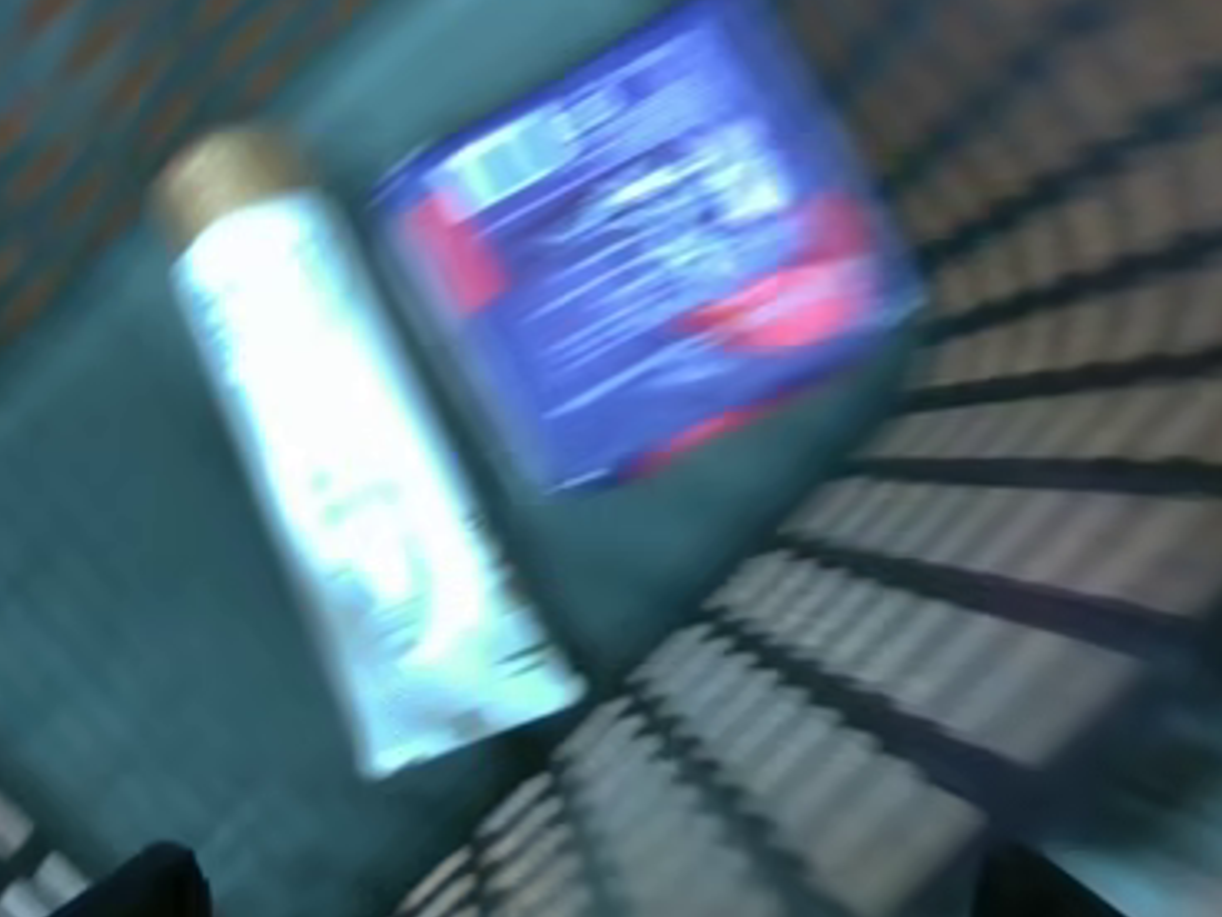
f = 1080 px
Is the width of the purple packet over 76 millimeters? Format: JSON Answer: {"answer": true}
Which way along the image's horizontal axis does the purple packet need to go to meet the white squeeze tube? Reply with left or right. Format: JSON Answer: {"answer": "left"}
If the robot picked up the white squeeze tube, which way would it have to carry it in the image to reach the purple packet, down or up? Format: JSON Answer: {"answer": "up"}
